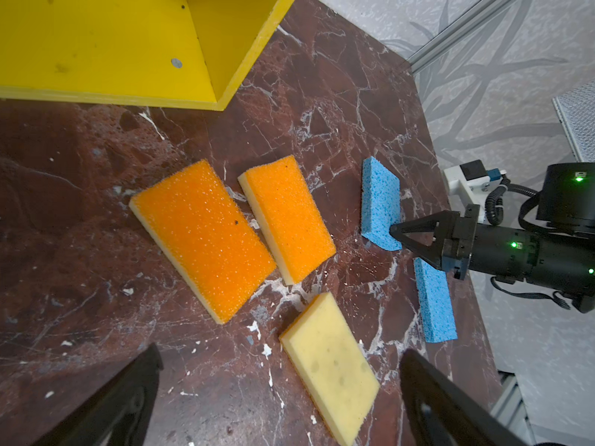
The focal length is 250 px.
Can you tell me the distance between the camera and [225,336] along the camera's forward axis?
210 millimetres

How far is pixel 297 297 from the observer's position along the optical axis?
0.876ft

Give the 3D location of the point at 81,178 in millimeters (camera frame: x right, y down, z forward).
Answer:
(-158, -30, 170)

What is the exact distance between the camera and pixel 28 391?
0.132 meters

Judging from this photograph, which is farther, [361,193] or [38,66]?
[361,193]

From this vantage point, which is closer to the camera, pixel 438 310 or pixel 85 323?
pixel 85 323

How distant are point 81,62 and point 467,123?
72.6 centimetres

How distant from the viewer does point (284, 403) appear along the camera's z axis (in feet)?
0.756

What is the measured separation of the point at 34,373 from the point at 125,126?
0.169 m

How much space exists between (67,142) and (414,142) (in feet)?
1.867

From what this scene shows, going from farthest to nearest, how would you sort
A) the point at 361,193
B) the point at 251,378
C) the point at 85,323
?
the point at 361,193 > the point at 251,378 > the point at 85,323

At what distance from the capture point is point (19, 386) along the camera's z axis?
13.1 centimetres

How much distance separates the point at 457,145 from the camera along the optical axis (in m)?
0.640

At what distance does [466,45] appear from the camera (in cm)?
61.9

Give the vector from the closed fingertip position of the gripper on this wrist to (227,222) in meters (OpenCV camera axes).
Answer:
(-0.054, -0.051, 0.119)

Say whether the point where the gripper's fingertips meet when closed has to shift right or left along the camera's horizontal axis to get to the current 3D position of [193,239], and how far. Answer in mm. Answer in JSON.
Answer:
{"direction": "left", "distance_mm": 74}

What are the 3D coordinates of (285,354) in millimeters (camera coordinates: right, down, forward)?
(-13, 119, 243)

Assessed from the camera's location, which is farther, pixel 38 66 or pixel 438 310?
pixel 438 310

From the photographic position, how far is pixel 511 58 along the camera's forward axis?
564 mm

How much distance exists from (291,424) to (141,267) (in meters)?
0.187

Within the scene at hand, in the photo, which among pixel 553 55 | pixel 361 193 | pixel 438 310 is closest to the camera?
pixel 361 193

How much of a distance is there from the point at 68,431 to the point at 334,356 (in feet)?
0.752

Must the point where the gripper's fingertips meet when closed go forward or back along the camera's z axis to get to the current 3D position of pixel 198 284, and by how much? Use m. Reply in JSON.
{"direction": "forward", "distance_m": 0.093}

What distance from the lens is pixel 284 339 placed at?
23.0 centimetres

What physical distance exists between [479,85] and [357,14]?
0.319m

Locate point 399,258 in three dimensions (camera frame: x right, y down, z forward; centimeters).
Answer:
(15.7, 5.2, 40.7)

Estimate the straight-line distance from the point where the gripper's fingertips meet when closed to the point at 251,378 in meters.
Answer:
0.148
